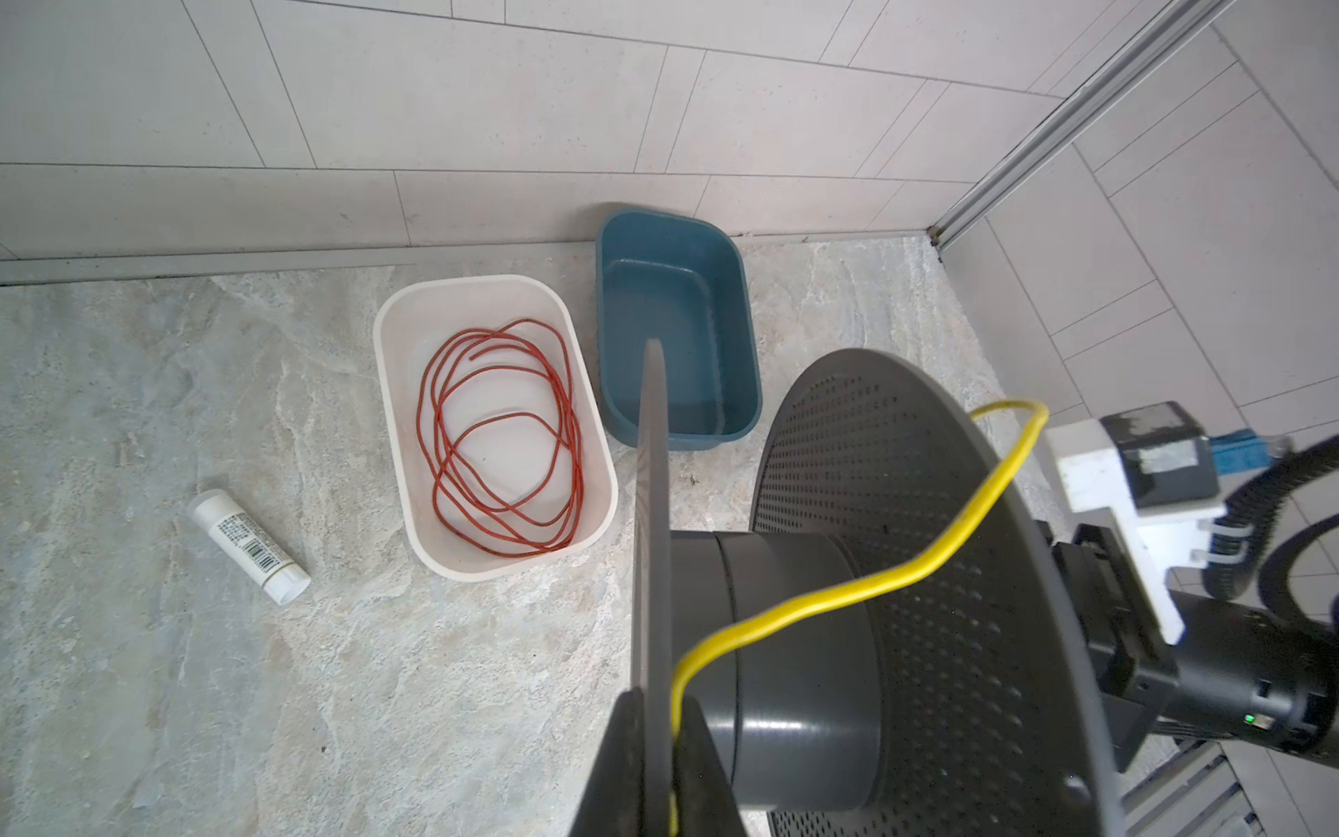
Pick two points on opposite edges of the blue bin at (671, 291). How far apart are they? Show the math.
Real span ≈ 16.6 cm
Opposite edges: (598, 331), (751, 326)
Span in pixels = √((751 − 598)² + (331 − 326)²) = 153 px
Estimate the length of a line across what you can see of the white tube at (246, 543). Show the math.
Real span ≈ 10.2 cm
Opposite edges: (198, 495), (298, 594)
Span in pixels = √((298 − 198)² + (594 − 495)²) = 141 px
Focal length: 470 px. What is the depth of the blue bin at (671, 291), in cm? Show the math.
Depth = focal length × real span ÷ span in pixels = 470 × 16.6 ÷ 153 = 51.0 cm
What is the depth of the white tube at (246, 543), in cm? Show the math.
Depth = focal length × real span ÷ span in pixels = 470 × 10.2 ÷ 141 = 34.0 cm
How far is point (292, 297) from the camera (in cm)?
43.3
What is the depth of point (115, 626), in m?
0.328
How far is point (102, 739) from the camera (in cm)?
30.8
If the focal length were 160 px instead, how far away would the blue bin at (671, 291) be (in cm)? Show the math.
Depth = focal length × real span ÷ span in pixels = 160 × 16.6 ÷ 153 = 17.4 cm
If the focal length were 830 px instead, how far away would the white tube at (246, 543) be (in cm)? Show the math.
Depth = focal length × real span ÷ span in pixels = 830 × 10.2 ÷ 141 = 60.0 cm
